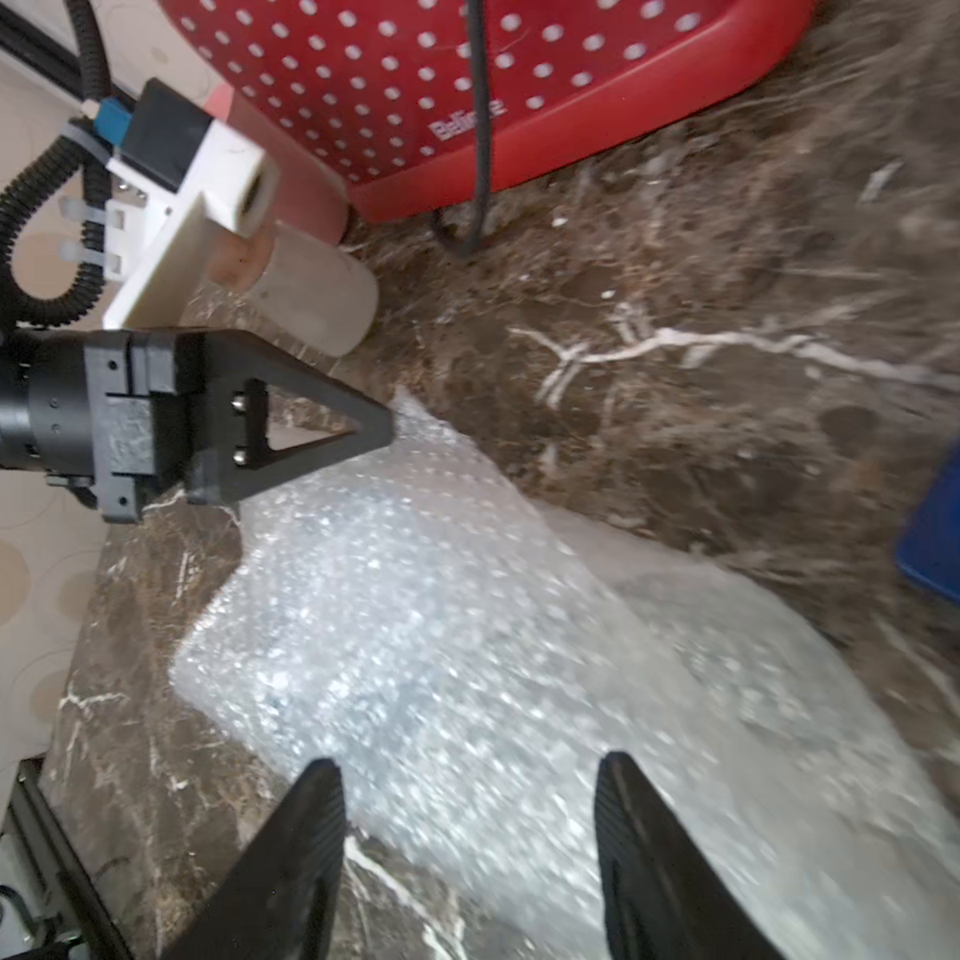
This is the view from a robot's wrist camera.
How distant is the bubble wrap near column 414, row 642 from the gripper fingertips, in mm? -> 91mm.
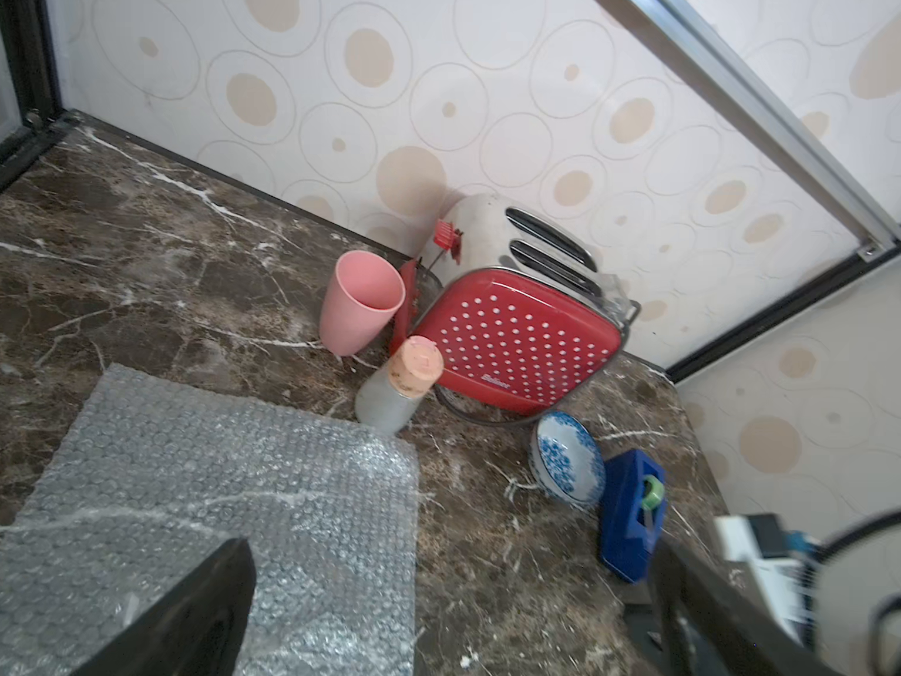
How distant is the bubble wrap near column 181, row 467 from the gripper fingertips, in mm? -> 331mm.
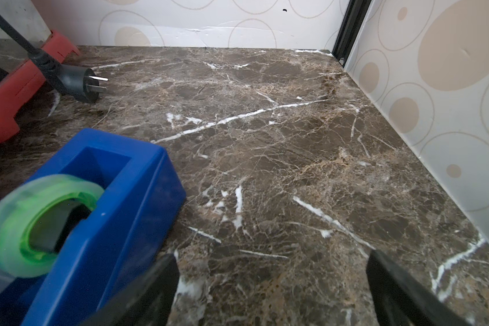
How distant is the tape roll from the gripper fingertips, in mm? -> 107mm.
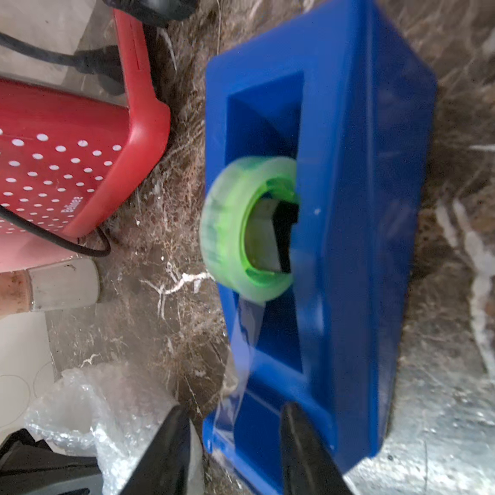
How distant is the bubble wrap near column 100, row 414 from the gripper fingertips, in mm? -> 159mm.
